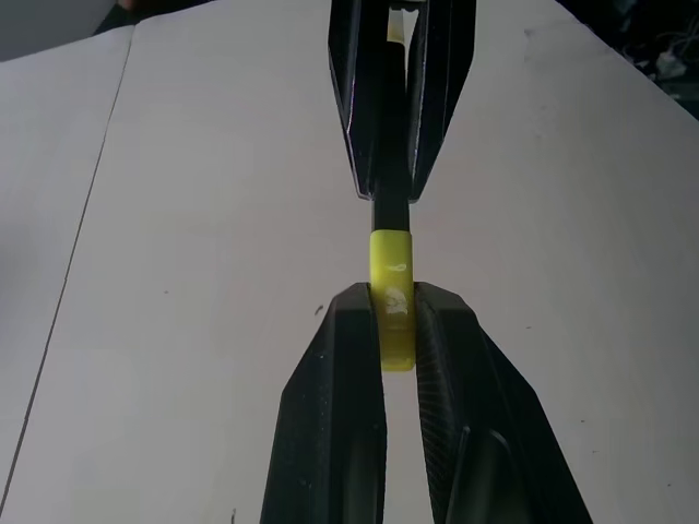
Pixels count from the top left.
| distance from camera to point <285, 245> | 235 mm |
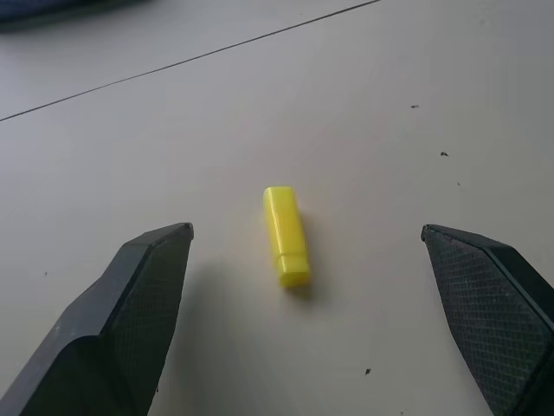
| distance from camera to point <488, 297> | 71 mm |
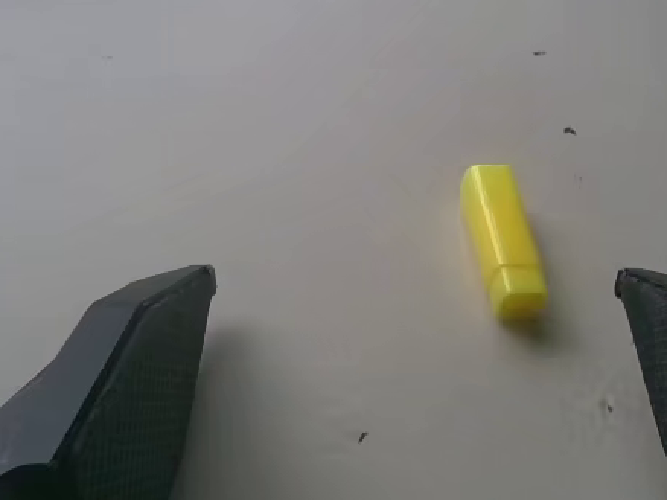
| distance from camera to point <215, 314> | 118 mm |
